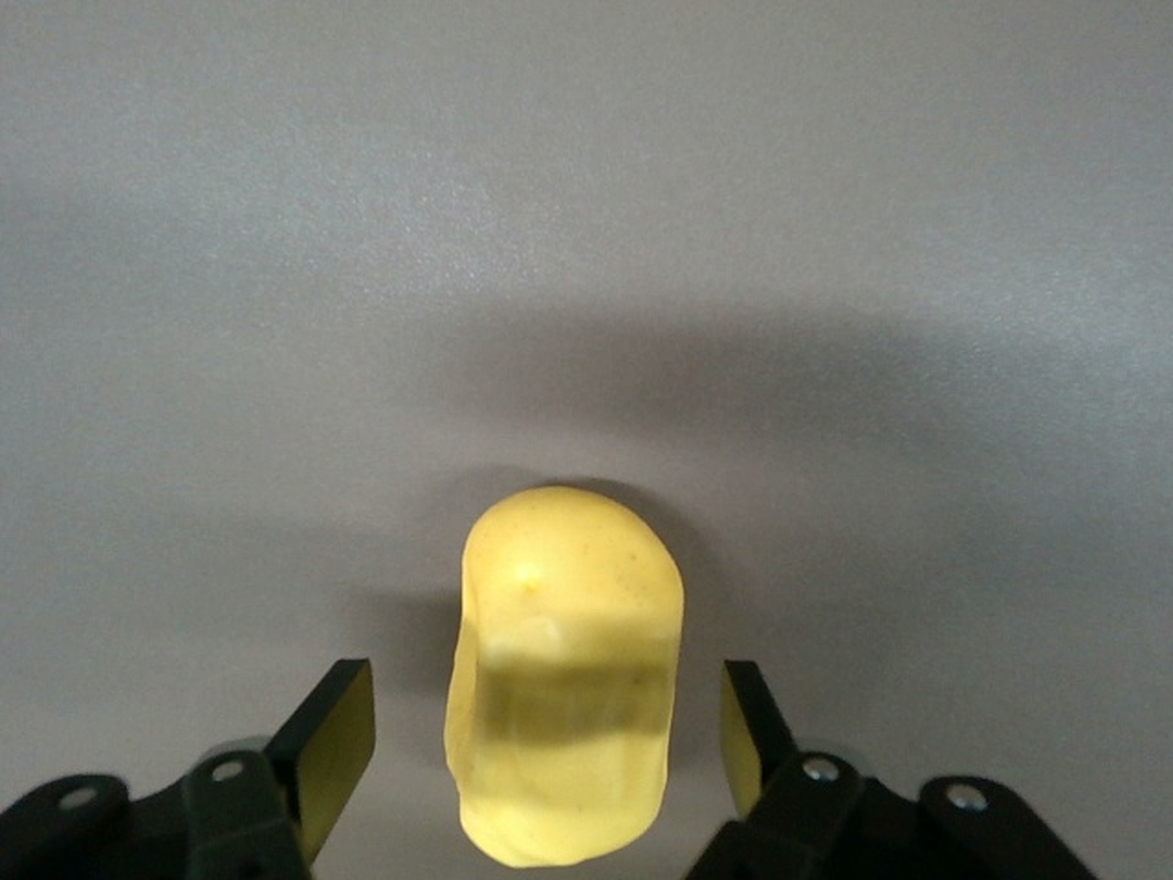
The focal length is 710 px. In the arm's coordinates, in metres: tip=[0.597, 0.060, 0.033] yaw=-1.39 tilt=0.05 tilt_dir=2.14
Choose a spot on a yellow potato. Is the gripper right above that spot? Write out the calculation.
Yellow potato: pixel (569, 649)
Spot straight below the gripper: (547, 716)
Offset right in the image ≈ 0.008 m
Offset up in the image ≈ 0.026 m
Image right, in the arm's axes = (cos(yaw), sin(yaw)) = (cos(-1.39), sin(-1.39)) = (0.180, -0.984)
Image up, in the arm's axes = (-sin(yaw), cos(yaw)) = (0.984, 0.180)
Move = offset right × image right + offset up × image up = 0.008 × (0.180, -0.984) + 0.026 × (0.984, 0.180) = (0.027, -0.003) m
Target = tip + move = (0.597, 0.060) + (0.027, -0.003) = (0.624, 0.057) m
Distance to move = √(0.027² + (-0.003)²) = 0.027 m
Lined up (within 0.02 m)? 0.027 ≥ 0.02, so no
